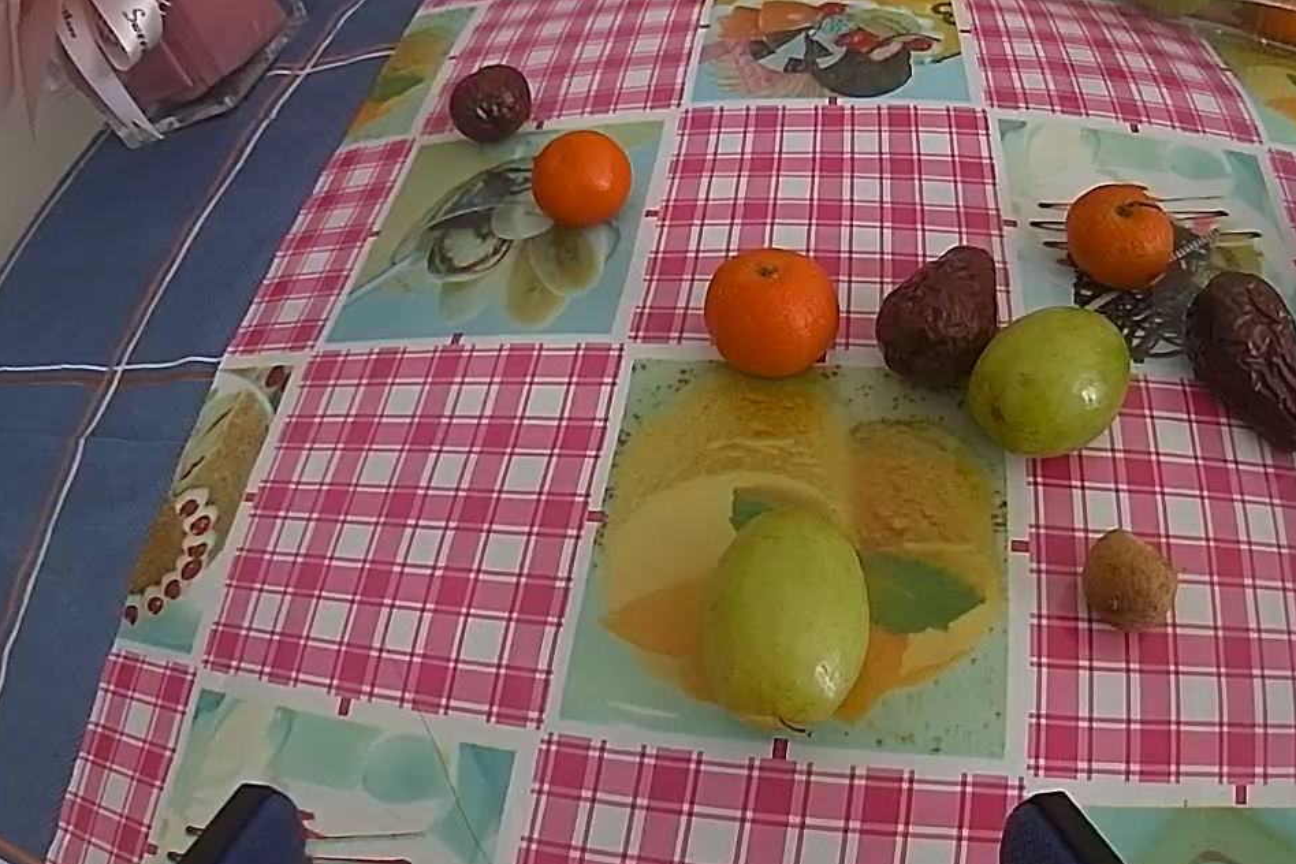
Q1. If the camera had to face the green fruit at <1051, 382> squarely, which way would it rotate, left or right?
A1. Right

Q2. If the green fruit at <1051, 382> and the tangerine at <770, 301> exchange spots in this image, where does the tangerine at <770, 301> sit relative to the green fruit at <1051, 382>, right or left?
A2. Right

